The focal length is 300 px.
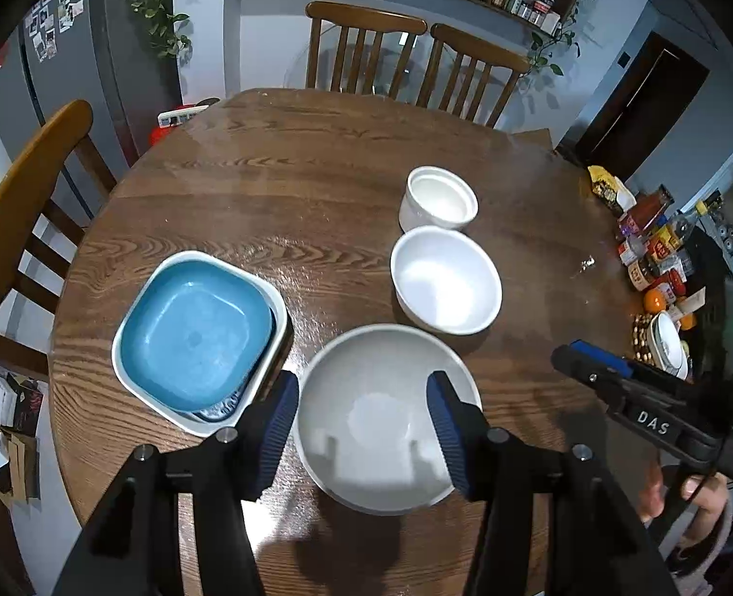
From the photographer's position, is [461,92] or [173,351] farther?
[461,92]

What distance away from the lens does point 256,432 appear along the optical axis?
8.2 cm

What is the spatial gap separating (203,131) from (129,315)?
1.113 ft

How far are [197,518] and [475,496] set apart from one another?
0.232ft

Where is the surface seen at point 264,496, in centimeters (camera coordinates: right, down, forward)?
(-8.4, 16.2, 19.5)

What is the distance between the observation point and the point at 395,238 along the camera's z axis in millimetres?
341

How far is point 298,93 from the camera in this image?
0.473 m

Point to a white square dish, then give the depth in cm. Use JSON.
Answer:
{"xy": [278, 296], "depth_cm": 25.0}

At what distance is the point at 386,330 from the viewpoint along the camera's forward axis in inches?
8.76

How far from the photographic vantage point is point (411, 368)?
23.7 centimetres

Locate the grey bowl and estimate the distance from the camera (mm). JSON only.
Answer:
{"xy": [379, 422], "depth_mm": 241}

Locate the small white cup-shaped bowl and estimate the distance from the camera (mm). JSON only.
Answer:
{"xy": [438, 198], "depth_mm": 333}

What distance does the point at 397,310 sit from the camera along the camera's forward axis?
29.8 cm

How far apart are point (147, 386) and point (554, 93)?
1.812 metres

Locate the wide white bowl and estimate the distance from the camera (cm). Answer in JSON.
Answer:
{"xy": [445, 281], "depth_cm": 31.8}

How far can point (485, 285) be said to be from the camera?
29.0cm

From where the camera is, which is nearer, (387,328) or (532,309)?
(387,328)

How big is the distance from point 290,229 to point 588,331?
428 mm

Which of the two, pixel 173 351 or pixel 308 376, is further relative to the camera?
pixel 173 351

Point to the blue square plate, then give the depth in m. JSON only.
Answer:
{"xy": [195, 330], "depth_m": 0.233}

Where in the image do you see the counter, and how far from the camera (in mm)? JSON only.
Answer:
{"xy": [316, 178], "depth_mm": 362}

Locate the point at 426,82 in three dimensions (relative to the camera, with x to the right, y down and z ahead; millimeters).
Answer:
(237, -855, 941)

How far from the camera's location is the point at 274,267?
0.961 feet
